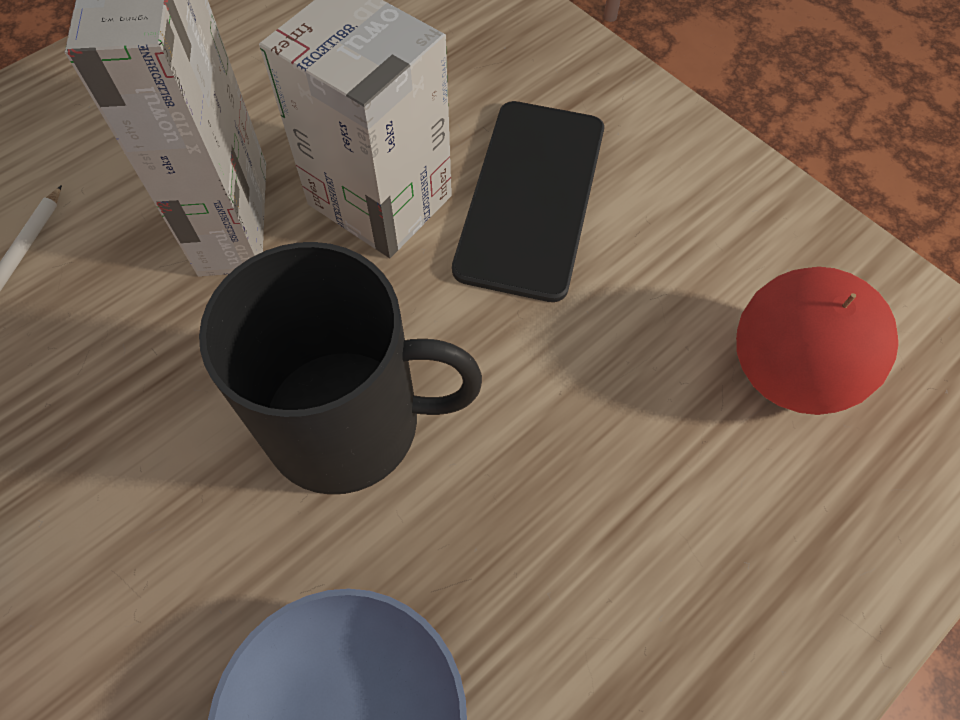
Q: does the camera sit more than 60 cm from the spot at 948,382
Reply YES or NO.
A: NO
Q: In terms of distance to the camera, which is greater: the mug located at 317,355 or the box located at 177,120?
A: The mug is the more distant one.
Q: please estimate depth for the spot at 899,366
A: Roughly 45.0 cm from the viewpoint.
